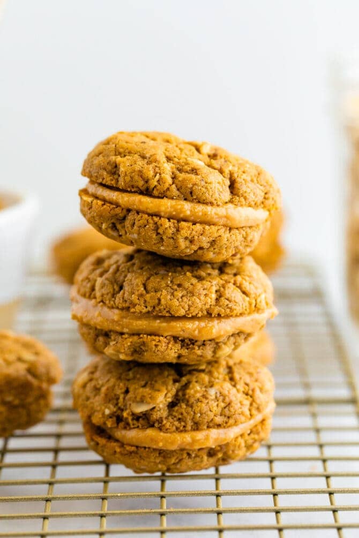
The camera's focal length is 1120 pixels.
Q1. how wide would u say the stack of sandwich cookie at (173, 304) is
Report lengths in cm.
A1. 6.3 cm

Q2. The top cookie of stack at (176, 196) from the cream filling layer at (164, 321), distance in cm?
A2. 4.1 cm

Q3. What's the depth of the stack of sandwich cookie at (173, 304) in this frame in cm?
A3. 34.4 cm

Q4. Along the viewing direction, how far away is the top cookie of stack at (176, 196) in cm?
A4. 33.1 cm

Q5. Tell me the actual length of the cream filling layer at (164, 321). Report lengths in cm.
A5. 5.9 cm

